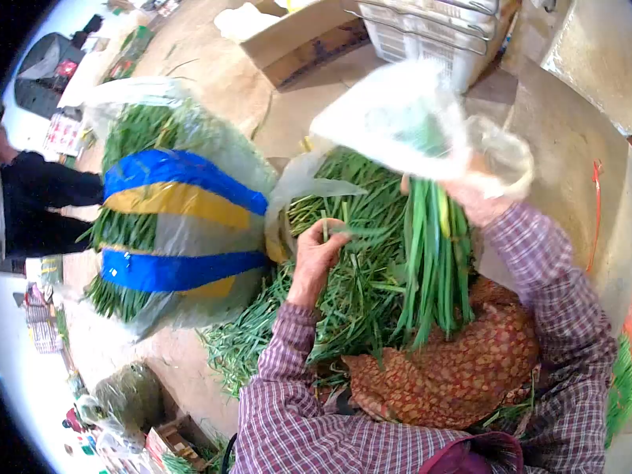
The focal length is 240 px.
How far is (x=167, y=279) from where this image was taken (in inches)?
13.87

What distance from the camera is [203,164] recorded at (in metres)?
0.384

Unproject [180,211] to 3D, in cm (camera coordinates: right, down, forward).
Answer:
(-22.2, -4.2, 35.0)

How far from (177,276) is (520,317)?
1.716 ft

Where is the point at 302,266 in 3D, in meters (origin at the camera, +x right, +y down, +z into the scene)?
(-0.021, 0.045, 0.372)

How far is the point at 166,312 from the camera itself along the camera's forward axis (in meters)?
0.346

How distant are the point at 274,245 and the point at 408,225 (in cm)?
46.9

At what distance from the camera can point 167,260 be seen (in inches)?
13.62

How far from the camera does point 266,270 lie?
0.666 m

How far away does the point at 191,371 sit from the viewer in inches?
35.34

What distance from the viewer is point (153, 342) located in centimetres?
101.3

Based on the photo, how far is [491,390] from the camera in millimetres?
202

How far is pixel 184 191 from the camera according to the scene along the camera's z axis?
35.0 centimetres

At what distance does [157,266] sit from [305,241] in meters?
0.256

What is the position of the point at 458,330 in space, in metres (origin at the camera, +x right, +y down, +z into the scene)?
(0.201, 0.137, 0.287)

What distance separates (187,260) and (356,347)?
39.9 centimetres
